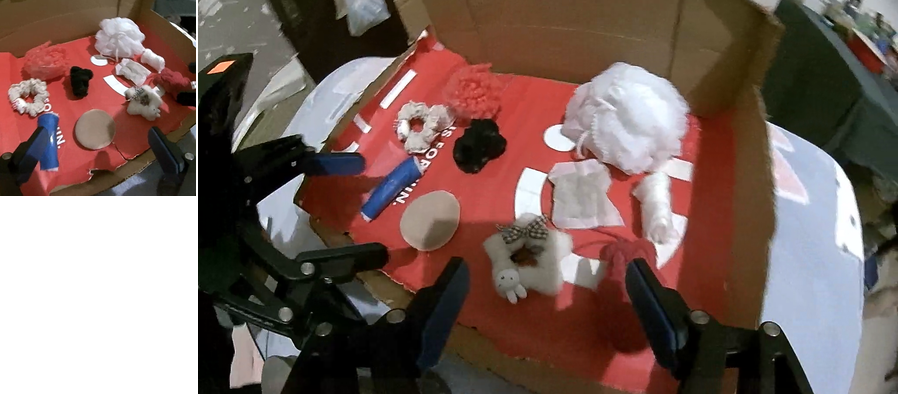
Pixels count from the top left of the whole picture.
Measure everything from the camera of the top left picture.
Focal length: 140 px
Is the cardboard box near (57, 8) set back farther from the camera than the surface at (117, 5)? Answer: no
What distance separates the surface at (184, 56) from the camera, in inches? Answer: It's about 9.2 in away.
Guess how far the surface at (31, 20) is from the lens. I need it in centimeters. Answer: Estimated at 19.2 cm.
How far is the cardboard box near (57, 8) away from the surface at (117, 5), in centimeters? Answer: About 13.0 cm apart.
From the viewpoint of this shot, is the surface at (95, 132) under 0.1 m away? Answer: no
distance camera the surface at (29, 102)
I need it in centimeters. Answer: 19.5 cm.
